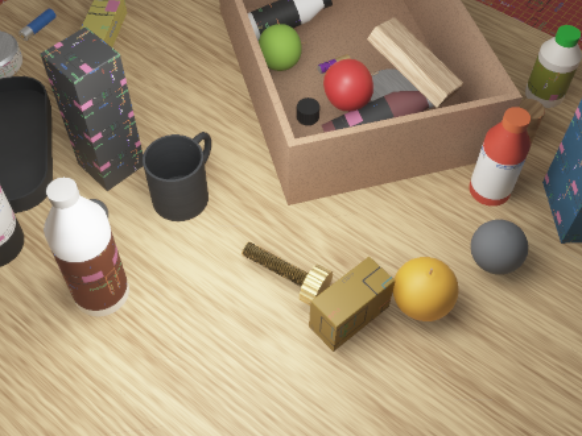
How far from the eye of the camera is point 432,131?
950mm

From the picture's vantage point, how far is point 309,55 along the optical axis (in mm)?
1150

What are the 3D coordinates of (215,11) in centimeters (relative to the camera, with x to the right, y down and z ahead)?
(-12.1, -33.3, 121.0)

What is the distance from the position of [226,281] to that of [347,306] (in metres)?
0.169

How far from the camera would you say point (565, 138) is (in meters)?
0.940

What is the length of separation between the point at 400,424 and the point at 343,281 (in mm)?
167

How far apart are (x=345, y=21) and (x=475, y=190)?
0.374 metres

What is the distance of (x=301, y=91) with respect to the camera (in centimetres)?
110.8

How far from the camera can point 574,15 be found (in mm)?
2384

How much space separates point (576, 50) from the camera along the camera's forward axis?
102.8 cm

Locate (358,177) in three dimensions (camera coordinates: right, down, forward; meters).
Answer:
(0.087, -0.053, 0.987)

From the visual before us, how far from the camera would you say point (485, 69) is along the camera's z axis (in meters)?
1.003

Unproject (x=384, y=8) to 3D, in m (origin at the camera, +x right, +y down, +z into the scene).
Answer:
(0.150, -0.336, 1.213)

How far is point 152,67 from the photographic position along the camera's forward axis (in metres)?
1.136

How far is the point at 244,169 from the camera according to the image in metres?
1.028

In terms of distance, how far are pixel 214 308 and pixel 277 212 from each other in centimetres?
16.0
